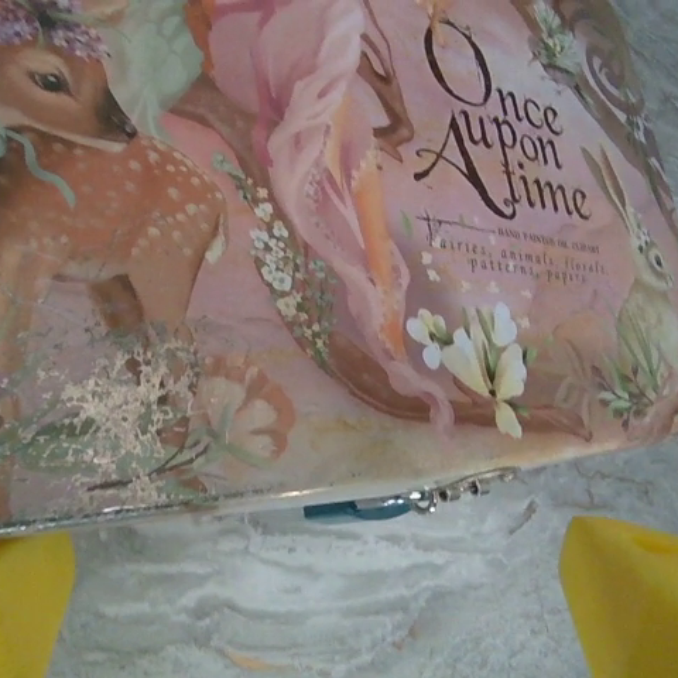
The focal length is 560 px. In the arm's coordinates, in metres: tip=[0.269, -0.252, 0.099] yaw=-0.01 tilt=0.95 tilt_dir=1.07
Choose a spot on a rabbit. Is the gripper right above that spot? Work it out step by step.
Rabbit: at (647, 317)
Spot straight below the gripper: (158, 546)
Gap right in the picture ≈ 0.120 m
Gap up in the picture ≈ 0.067 m
Picture right, in the arm's axes = (cos(yaw), sin(yaw)) = (cos(-0.01), sin(-0.01)) = (1.000, -0.010)
Picture up, in the arm's axes = (-sin(yaw), cos(yaw)) = (0.010, 1.000)
Move = gap right × picture right + gap up × picture up = 0.120 × (1.000, -0.010) + 0.067 × (0.010, 1.000) = (0.121, 0.066) m
Goal = tip + move = (0.269, -0.252) + (0.121, 0.066) = (0.390, -0.186) m
Distance to move = √(0.121² + 0.066²) = 0.138 m
Lined up (within 0.02 m)? 0.138 ≥ 0.02, so no
